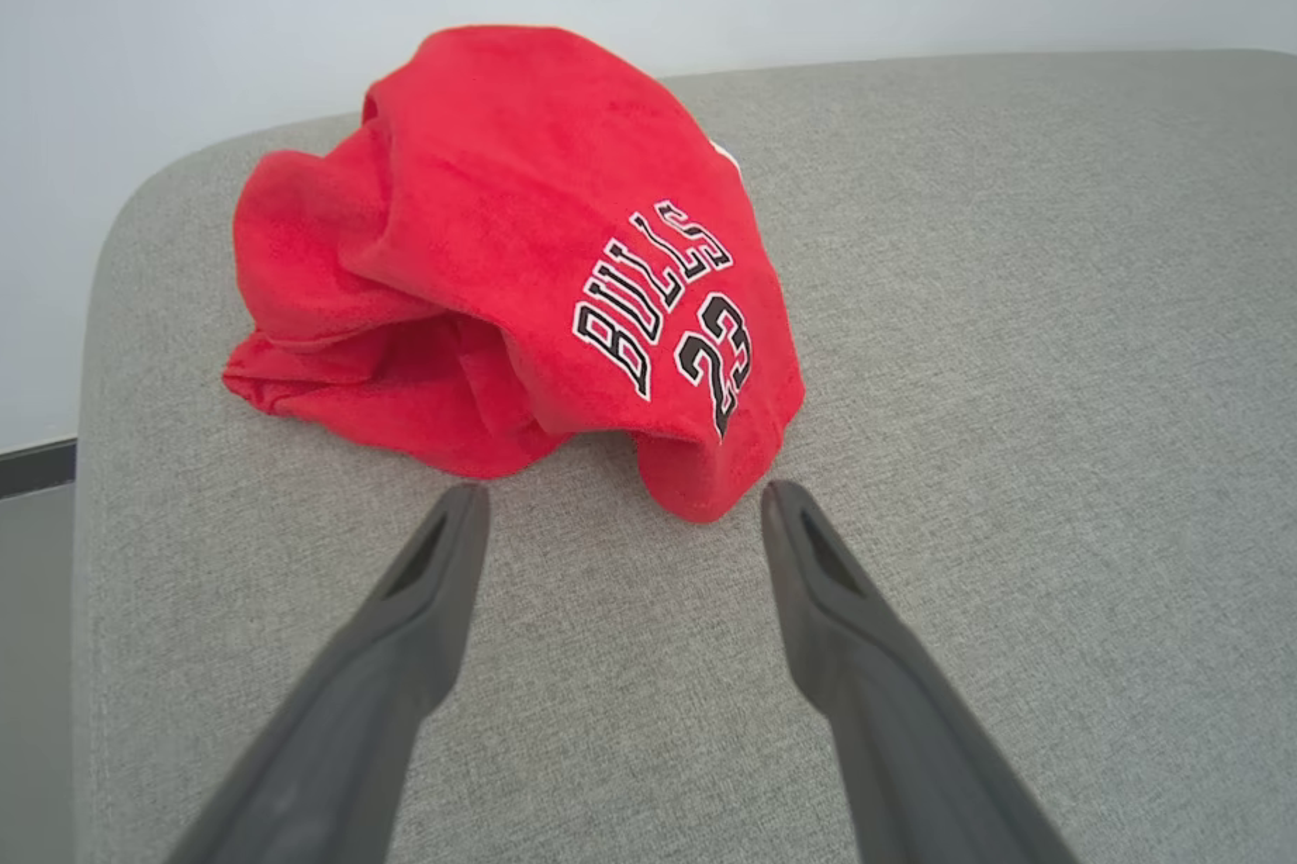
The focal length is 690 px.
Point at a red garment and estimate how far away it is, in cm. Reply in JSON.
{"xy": [509, 276], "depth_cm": 14.5}
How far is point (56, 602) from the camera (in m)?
0.534
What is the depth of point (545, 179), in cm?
15.1
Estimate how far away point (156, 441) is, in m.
0.243
